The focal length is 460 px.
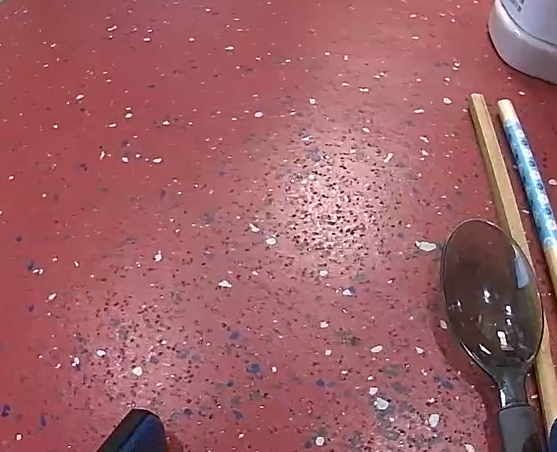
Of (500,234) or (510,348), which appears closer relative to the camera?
(510,348)

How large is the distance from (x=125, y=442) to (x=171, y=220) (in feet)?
0.273

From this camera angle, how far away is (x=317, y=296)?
0.459 feet

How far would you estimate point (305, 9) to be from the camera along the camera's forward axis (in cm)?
25.6

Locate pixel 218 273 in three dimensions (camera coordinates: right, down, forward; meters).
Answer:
(-0.019, 0.015, 0.146)

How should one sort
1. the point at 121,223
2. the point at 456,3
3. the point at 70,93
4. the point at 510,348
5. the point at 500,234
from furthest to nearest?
the point at 456,3 > the point at 70,93 > the point at 121,223 > the point at 500,234 > the point at 510,348

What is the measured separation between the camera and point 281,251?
150mm

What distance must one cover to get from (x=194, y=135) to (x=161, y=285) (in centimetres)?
7.0

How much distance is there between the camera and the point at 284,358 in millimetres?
128

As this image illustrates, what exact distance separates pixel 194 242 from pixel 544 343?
11.8cm

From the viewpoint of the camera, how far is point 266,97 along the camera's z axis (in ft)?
0.656

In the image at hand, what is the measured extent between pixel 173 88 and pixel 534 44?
183mm

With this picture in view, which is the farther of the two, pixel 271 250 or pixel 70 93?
pixel 70 93

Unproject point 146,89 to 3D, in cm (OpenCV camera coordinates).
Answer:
(-6.4, -6.5, 20.9)

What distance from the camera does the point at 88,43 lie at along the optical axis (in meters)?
0.244

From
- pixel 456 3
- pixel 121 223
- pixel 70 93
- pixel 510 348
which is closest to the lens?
pixel 510 348

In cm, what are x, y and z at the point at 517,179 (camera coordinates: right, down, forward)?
(9.5, -2.1, 16.9)

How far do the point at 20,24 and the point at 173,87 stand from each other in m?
0.182

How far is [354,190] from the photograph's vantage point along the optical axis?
165 mm

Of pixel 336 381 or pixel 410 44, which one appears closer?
pixel 336 381

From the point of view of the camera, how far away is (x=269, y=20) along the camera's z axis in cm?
24.7

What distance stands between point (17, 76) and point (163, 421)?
219 millimetres

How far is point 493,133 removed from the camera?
0.177 metres
